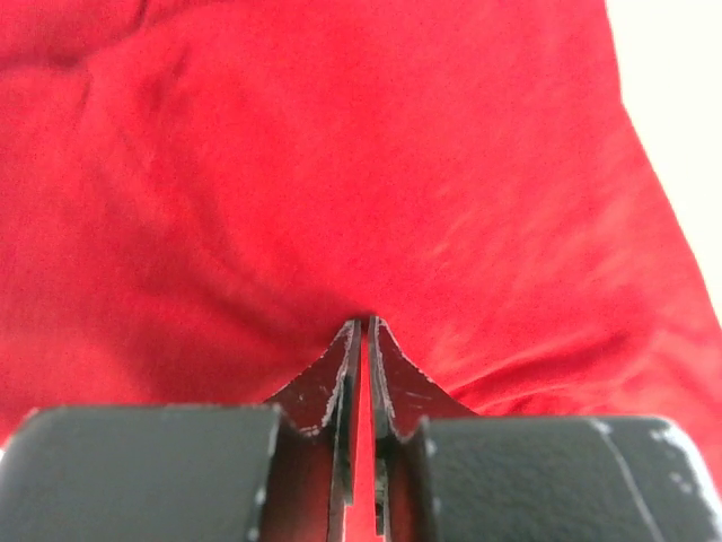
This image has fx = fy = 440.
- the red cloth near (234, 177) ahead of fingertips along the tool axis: 2.4 centimeters
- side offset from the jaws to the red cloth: 3.8 centimeters left
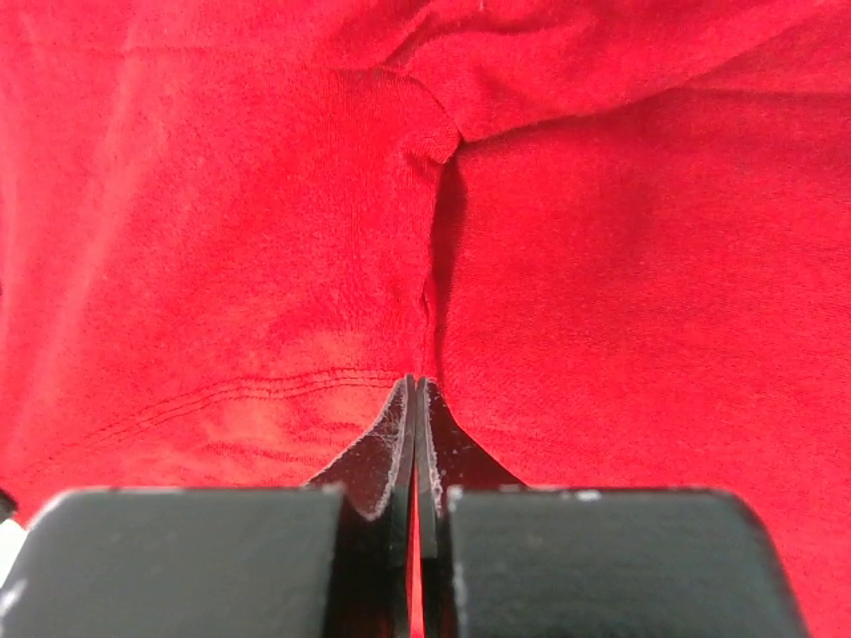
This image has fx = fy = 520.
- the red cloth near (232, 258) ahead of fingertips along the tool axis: 5.7 centimeters
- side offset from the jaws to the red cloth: 6.6 centimeters left
